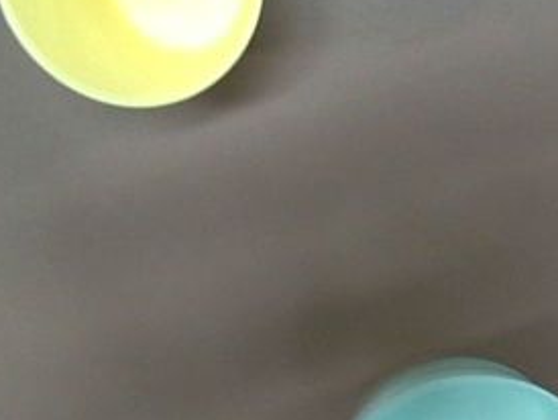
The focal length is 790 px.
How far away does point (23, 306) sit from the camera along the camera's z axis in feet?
1.173

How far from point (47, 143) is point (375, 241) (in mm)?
140

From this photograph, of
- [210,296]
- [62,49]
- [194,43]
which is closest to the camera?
[62,49]

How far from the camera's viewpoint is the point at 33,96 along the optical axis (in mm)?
333

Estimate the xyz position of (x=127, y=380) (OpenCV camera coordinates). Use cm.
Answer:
(-6.8, 7.7, 36.4)

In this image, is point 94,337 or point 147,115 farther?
point 94,337

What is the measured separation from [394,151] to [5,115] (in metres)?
0.157

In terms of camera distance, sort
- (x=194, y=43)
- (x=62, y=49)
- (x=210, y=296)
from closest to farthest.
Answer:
(x=62, y=49) → (x=194, y=43) → (x=210, y=296)

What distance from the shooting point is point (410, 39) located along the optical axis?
317mm

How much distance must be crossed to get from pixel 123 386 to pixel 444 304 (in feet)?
0.494

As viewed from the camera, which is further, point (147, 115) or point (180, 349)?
point (180, 349)

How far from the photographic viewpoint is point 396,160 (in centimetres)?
33.0

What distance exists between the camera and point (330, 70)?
0.323 metres

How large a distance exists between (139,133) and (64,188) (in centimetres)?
4.0

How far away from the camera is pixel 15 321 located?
1.181ft

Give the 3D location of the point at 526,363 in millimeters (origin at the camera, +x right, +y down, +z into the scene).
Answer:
(114, 71, 350)

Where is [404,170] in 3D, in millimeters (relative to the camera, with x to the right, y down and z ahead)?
(53, -17, 331)

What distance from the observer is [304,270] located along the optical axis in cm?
34.5

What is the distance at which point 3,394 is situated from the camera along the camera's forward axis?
0.370m

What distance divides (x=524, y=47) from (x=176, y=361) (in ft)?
0.665

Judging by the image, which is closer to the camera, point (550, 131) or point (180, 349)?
point (550, 131)

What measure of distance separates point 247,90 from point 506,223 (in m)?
0.122

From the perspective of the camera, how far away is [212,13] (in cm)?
31.4
